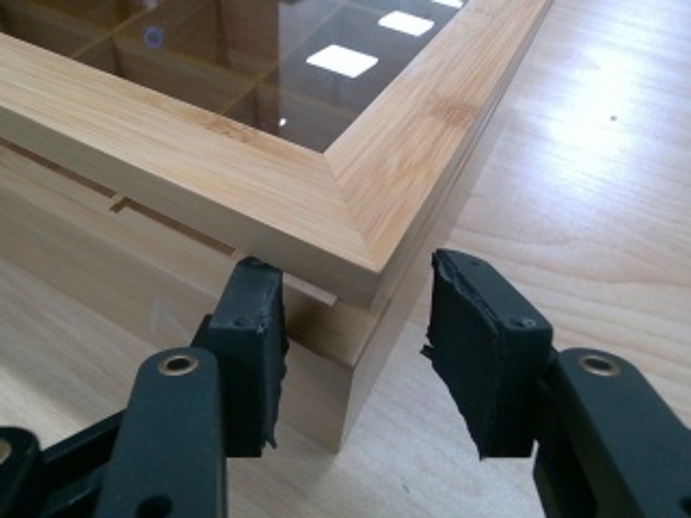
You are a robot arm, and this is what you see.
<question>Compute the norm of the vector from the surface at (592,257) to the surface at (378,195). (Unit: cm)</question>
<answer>17.3 centimeters.</answer>
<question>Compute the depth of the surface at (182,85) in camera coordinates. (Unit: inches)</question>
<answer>7.2 inches.</answer>
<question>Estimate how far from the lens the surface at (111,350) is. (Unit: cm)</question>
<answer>18.2 centimeters.</answer>
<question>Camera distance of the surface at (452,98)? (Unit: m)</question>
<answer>0.119 meters.</answer>
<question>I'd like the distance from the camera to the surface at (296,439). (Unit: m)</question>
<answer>0.167 meters.</answer>
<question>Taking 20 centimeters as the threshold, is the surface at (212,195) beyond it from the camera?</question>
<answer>No.</answer>
